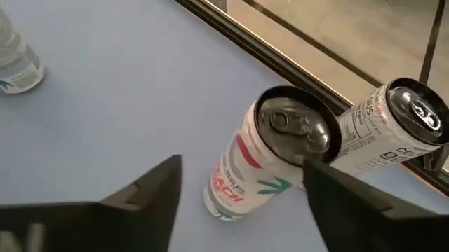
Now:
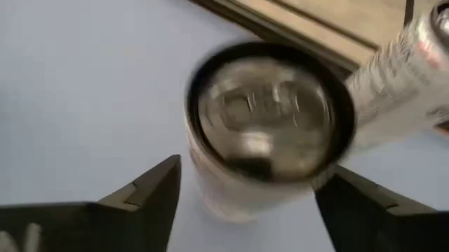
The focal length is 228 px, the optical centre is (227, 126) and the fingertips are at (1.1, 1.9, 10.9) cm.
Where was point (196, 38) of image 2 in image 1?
[228, 68]
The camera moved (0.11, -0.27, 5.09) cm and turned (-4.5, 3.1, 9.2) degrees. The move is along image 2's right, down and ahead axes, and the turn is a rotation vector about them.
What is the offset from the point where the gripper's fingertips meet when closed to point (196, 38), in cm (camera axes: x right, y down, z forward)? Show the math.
Same point in image 1: (228, 68)
Lens distortion: small, but the parallax is too slight for a reliable depth
Depth ≈ 27.4 cm
Right of the camera ≈ -3.8 cm
Down from the camera ≈ -10.8 cm
From the fingertips = (right, down, depth) - fingertips = (-3.8, -10.8, 27.4) - (1.1, 1.9, 10.9) = (-4.9, -12.7, 16.5) cm
Would the fingertips close on that exact spot? no
